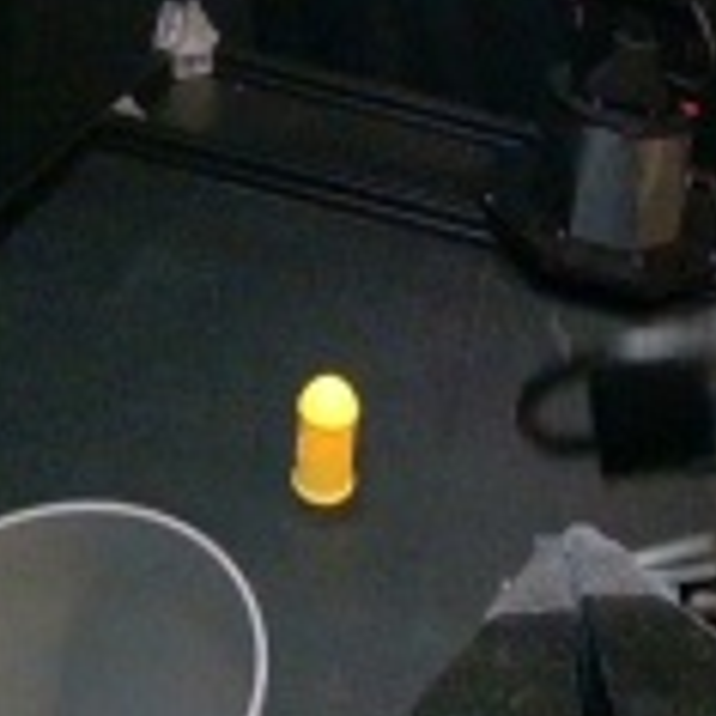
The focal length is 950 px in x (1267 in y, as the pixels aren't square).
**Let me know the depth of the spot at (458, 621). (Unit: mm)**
515 mm

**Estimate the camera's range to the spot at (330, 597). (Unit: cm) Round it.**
52 cm

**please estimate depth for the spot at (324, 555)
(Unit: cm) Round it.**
54 cm

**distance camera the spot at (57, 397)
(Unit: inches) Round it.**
25 in

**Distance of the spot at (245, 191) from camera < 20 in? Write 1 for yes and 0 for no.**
0

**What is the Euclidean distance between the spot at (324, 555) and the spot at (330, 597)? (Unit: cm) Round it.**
3 cm

